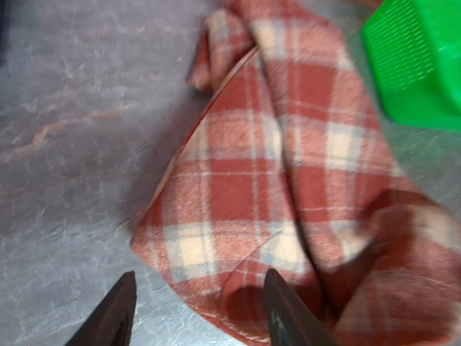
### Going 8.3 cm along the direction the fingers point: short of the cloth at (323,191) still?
Yes.

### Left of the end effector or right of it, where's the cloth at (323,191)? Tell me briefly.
For the cloth at (323,191), it's right.

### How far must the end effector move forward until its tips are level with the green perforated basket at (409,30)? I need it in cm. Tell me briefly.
That'd be 29.9 cm.

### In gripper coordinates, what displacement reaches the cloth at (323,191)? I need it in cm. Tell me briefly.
It's 12.6 cm right, 4.1 cm down and 12.0 cm forward.

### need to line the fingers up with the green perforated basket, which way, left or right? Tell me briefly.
Hmm, right.

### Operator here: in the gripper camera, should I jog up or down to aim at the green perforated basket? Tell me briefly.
Up in the wrist-cam view.

